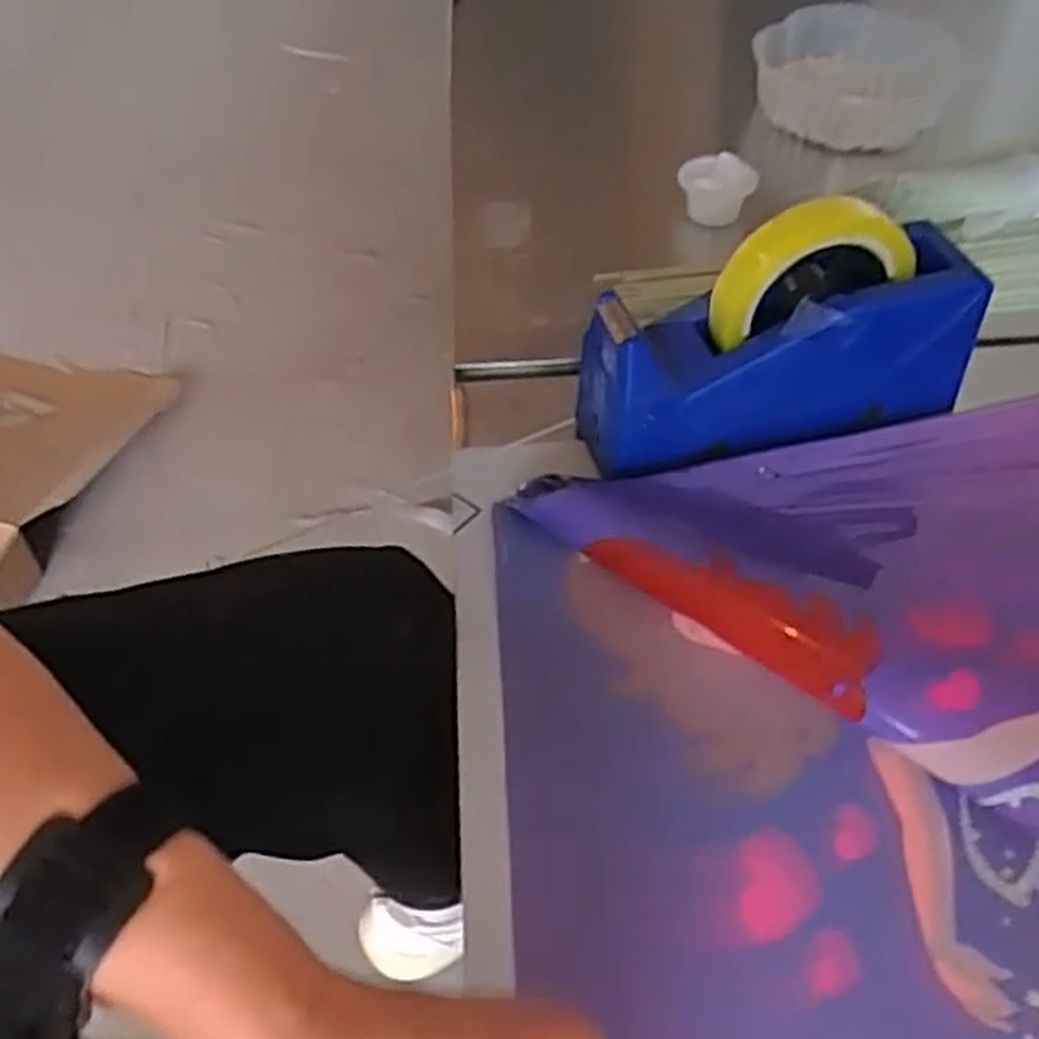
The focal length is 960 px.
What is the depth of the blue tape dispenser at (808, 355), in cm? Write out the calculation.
Opposite edges: (576, 391), (987, 305)
Actual size ≈ 21.6 cm
Size in the image = √((987 − 576)² + (391 − 305)²) = 420 px
Depth = focal length × actual size ÷ size in the image = 960 × 21.6 ÷ 420 = 49.4 cm
